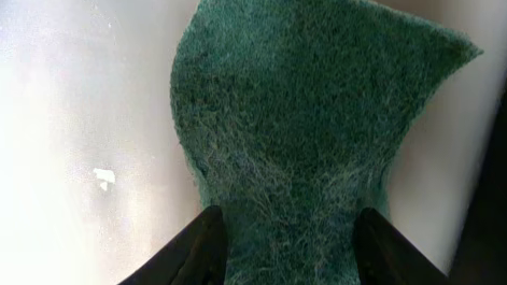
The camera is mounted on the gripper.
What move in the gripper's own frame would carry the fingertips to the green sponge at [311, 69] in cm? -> 0.6 centimeters to the right, 4.3 centimeters up, 0.5 centimeters forward
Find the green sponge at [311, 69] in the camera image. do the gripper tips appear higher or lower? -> lower
